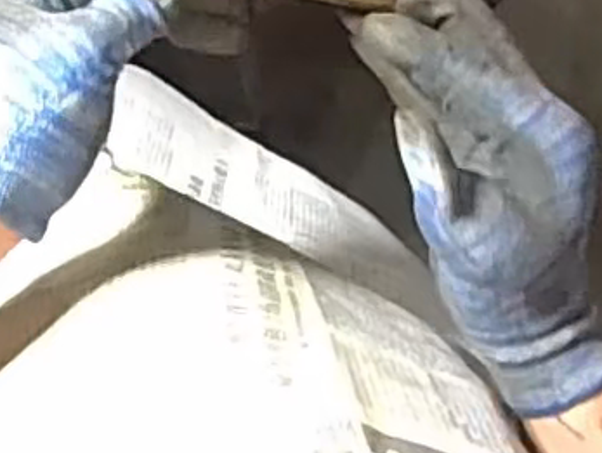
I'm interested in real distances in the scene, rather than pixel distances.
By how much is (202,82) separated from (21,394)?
1.950 ft

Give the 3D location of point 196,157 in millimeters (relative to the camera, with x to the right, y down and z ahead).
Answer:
(-61, -40, 629)

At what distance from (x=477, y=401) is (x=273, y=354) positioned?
7.9 cm

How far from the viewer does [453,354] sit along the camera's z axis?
17.40 inches

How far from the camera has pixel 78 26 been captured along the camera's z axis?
357mm

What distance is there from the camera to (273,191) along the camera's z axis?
2.118ft

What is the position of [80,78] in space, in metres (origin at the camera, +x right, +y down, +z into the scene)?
(-0.073, -0.049, 0.356)

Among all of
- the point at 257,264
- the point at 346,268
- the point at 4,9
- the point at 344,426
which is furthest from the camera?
the point at 346,268

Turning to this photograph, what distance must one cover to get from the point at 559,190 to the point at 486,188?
3.0cm

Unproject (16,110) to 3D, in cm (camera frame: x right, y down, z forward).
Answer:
(-9.5, -3.9, 35.3)

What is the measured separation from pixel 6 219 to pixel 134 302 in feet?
0.200

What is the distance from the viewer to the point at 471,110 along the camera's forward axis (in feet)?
1.278

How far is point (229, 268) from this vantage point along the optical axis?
16.59 inches

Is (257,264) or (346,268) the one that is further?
(346,268)

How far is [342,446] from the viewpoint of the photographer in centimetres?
32.1

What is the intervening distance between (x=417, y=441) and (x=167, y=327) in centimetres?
9.8

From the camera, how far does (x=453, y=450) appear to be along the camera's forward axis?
350mm

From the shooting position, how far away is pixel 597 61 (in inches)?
54.49

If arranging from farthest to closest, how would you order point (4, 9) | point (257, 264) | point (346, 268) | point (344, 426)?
point (346, 268) → point (257, 264) → point (4, 9) → point (344, 426)

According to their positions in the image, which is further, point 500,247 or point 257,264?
point 257,264

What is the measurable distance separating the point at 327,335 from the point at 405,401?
40 millimetres

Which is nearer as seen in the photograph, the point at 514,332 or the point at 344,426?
the point at 344,426

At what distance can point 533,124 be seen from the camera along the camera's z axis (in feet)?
1.256
